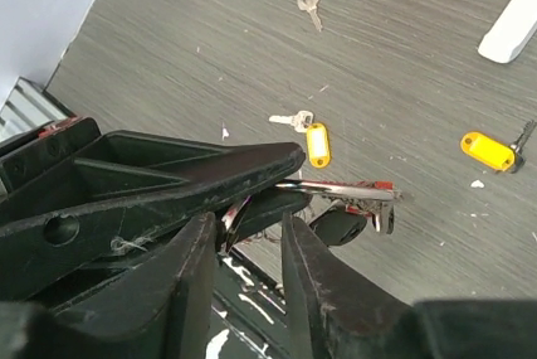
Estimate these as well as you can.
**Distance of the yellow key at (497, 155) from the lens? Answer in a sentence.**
It's roughly 440 millimetres from the lens.

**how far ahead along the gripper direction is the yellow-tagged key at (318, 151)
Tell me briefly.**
265 millimetres.

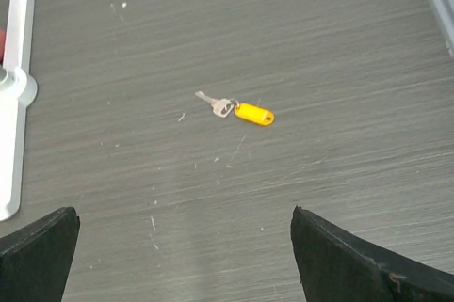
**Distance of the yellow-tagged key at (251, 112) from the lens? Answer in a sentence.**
It's roughly 443 millimetres from the lens.

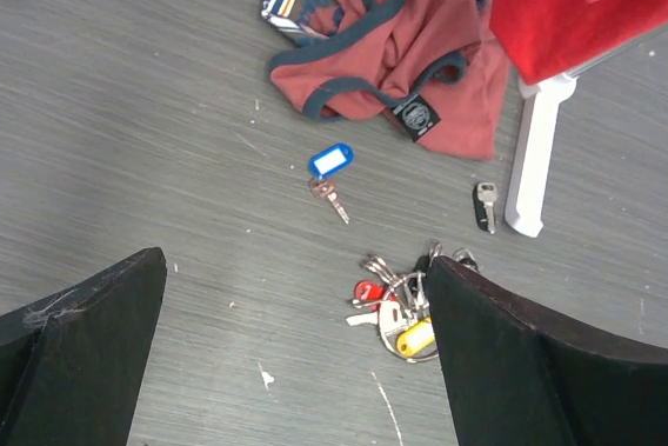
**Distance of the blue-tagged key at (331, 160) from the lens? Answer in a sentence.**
It's roughly 439 millimetres from the lens.

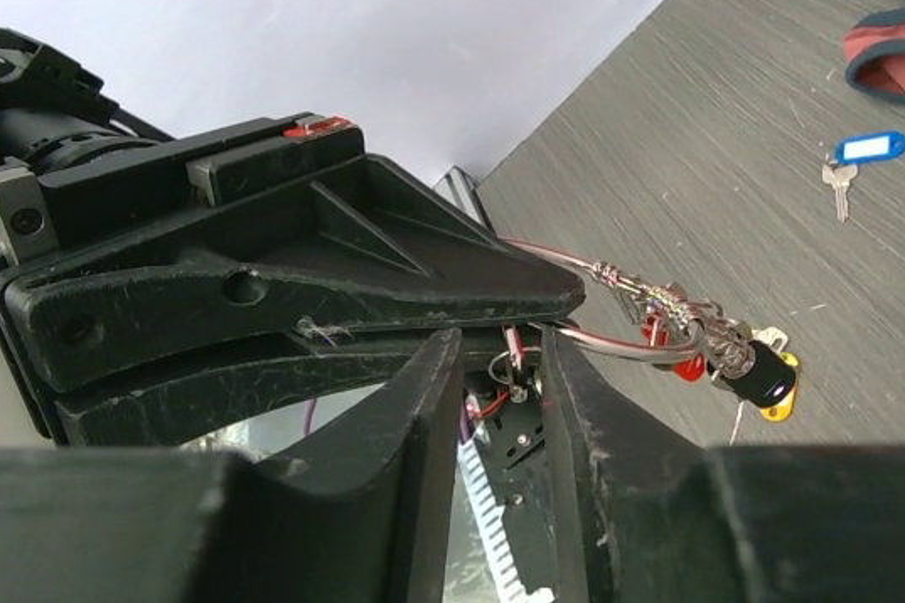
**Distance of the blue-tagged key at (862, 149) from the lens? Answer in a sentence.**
It's roughly 489 millimetres from the lens.

